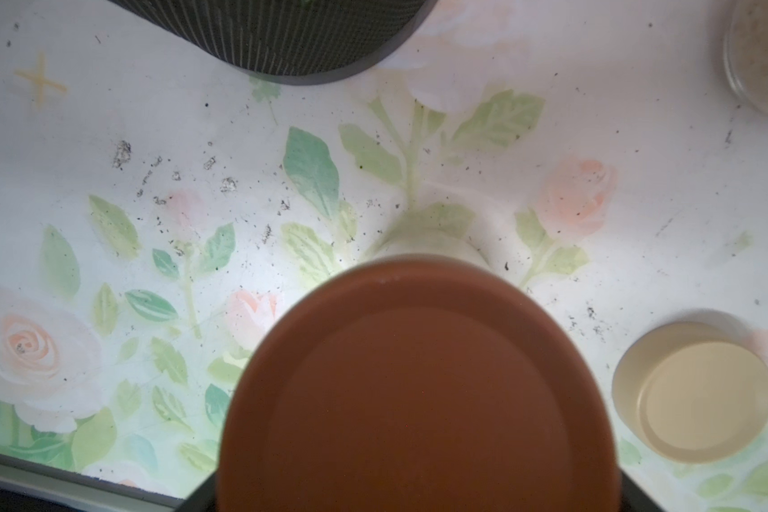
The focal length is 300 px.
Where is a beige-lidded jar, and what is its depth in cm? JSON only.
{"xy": [693, 391], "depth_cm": 18.5}
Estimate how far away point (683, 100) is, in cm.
16.9
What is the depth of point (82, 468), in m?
0.237
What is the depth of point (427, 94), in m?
0.174
